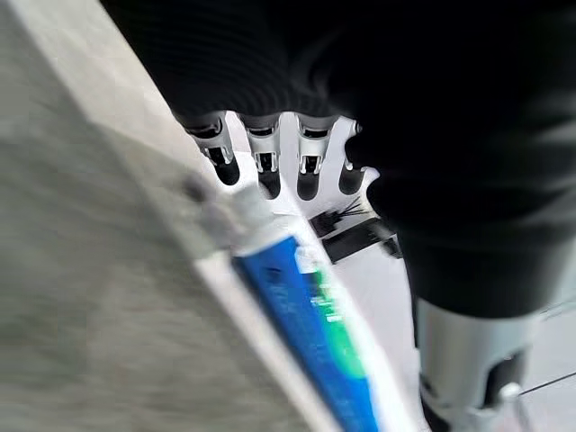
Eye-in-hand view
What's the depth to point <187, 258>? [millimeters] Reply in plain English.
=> It's 163 mm away.
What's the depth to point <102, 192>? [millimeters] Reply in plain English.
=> It's 150 mm away.
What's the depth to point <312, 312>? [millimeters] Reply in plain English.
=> It's 180 mm away.
